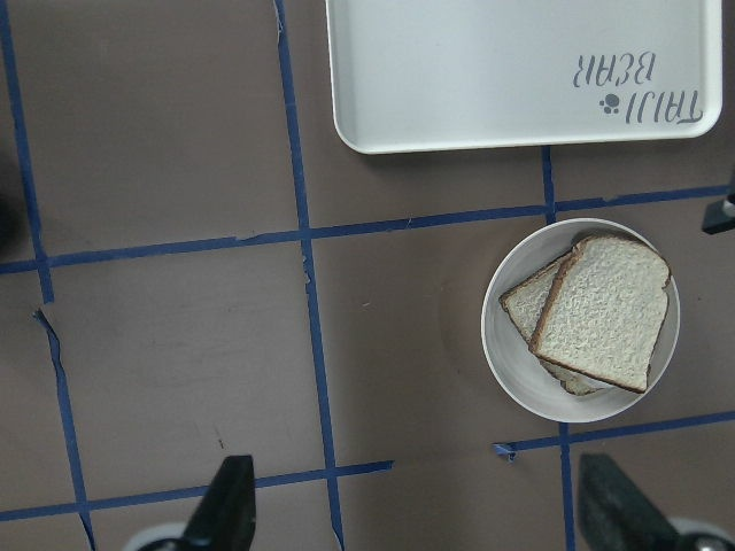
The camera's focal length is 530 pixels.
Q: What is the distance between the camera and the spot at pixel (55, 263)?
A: 0.491 m.
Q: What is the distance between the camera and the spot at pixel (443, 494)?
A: 0.545 m.
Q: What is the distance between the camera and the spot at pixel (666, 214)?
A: 0.538 m.
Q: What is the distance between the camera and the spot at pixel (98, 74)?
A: 0.479 m.
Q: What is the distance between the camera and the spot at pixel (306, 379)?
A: 0.521 m.
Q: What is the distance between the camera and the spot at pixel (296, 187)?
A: 0.503 m.
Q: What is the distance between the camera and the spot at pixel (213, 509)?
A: 0.118 m, roughly.
